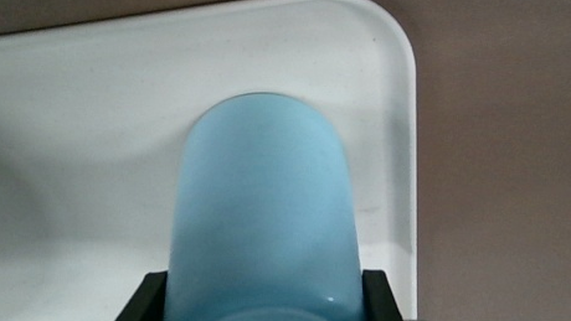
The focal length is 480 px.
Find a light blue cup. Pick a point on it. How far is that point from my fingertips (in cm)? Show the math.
Where the fingertips would meet: pixel (266, 292), depth ~ 16.4 cm
Light blue cup: pixel (263, 248), depth ~ 13.0 cm
Forward = object depth - fingertip depth = 13.0 - 16.4 = -3.4 cm
Right of the fingertips ~ 0.1 cm
Down from the fingertips ~ -2.5 cm
Total distance = sqrt(forward**2 + right**2 + down**2) = sqrt((-3.4)**2 + 0.1**2 + (-2.5)**2) = 4.2 cm
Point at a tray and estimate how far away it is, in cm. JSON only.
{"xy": [144, 81], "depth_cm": 17.7}
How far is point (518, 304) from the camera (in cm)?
25.5
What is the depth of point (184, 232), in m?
0.146
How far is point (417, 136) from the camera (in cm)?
20.2
